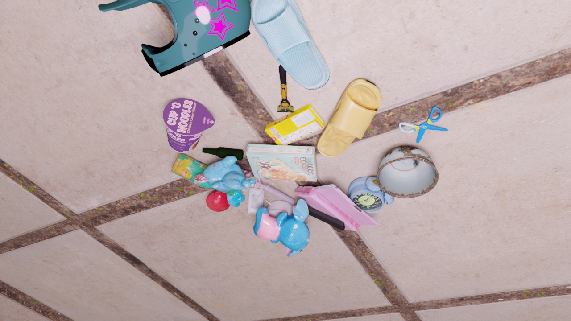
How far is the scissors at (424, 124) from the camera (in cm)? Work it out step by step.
Edges: (400, 129), (441, 112)
Actual size across the view ≈ 11.7 cm
Size in pixels = √((441 − 400)² + (129 − 112)²) = 44 px
Focal length ≈ 410 px
Distance = focal length × actual size ÷ size in pixels = 410 × 11.7 ÷ 44 = 109.0 cm
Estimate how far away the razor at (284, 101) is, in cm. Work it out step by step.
Edges: (281, 65), (281, 112)
Actual size across the view ≈ 11.8 cm
Size in pixels = 112 − 65 = 47 px
Distance = focal length × actual size ÷ size in pixels = 410 × 11.8 ÷ 47 = 102.9 cm
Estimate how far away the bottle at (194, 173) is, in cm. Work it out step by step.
Edges: (172, 166), (212, 187)
Actual size across the view ≈ 14.1 cm
Size in pixels = √((212 − 172)² + (187 − 166)²) = 45 px
Distance = focal length × actual size ÷ size in pixels = 410 × 14.1 ÷ 45 = 128.5 cm
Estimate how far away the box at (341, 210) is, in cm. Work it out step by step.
Edges: (295, 190), (377, 224)
Actual size across the view ≈ 27.7 cm
Size in pixels = √((377 − 295)² + (224 − 190)²) = 89 px
Distance = focal length × actual size ÷ size in pixels = 410 × 27.7 ÷ 89 = 127.6 cm
